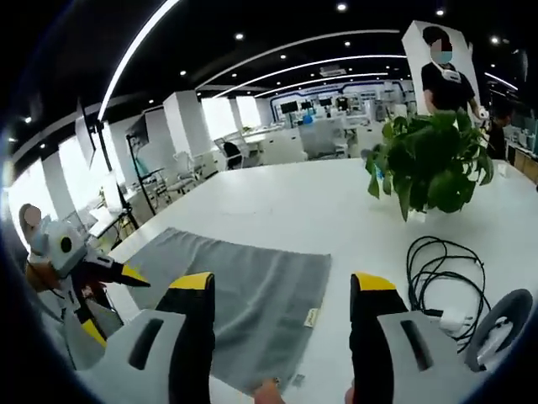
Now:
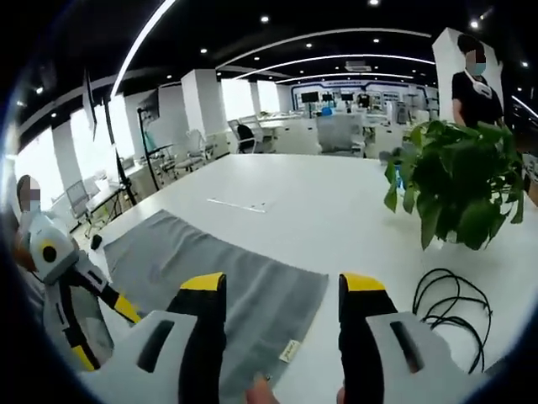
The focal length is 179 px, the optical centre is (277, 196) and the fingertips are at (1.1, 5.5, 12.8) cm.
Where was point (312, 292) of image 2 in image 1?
[319, 270]
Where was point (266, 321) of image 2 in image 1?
[285, 298]
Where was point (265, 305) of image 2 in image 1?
[282, 286]
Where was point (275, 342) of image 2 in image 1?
[297, 312]
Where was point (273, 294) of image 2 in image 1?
[287, 276]
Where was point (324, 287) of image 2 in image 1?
[329, 264]
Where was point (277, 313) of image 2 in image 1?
[294, 290]
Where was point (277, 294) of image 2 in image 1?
[291, 276]
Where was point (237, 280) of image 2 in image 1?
[255, 272]
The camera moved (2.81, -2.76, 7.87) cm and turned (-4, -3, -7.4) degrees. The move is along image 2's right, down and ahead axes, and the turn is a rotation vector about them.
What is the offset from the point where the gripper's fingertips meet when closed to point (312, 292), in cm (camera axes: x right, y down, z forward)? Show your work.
In image 1: (319, 270)
Lens distortion: too large to triangulate
Depth by eye ≈ 28.5 cm
Right of the camera ≈ 6.2 cm
Down from the camera ≈ 17.3 cm
Offset = (right, down, depth) − fingertips = (6.2, 17.3, 28.5) − (1.1, 5.5, 12.8) = (5.1, 11.8, 15.7) cm
Between the fingers? no
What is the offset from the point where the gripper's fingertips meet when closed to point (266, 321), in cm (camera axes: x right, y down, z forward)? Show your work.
In image 1: (285, 298)
Lens distortion: too large to triangulate
Depth by eye ≈ 24.4 cm
Right of the camera ≈ -2.0 cm
Down from the camera ≈ 20.7 cm
Offset = (right, down, depth) − fingertips = (-2.0, 20.7, 24.4) − (1.1, 5.5, 12.8) = (-3.1, 15.2, 11.6) cm
Between the fingers? no
